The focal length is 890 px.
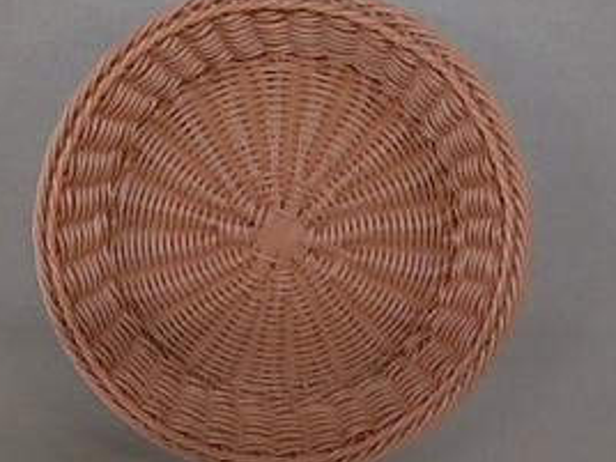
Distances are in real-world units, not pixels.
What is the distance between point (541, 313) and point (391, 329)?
103mm

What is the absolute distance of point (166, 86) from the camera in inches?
21.79

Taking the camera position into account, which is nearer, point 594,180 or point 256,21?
point 256,21

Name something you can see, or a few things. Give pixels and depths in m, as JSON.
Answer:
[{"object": "basket", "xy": [281, 231], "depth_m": 0.575}]

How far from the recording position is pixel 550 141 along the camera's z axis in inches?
23.16

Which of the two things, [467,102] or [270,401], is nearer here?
[467,102]

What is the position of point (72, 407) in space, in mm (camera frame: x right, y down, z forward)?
(-162, 122, 597)

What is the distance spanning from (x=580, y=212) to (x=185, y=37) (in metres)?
0.273

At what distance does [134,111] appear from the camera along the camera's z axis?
55.1 centimetres

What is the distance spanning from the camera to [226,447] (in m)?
0.556

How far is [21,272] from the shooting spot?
0.586m

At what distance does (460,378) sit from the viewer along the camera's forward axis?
54.1 centimetres

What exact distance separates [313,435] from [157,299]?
0.135 meters

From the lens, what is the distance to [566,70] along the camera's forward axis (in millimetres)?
584

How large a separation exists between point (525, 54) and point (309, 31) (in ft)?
0.463

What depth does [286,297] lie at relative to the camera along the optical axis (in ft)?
1.903

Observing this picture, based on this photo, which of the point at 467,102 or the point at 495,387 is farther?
the point at 495,387

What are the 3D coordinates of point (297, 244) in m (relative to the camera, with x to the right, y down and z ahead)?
(-0.007, 0.010, 0.576)
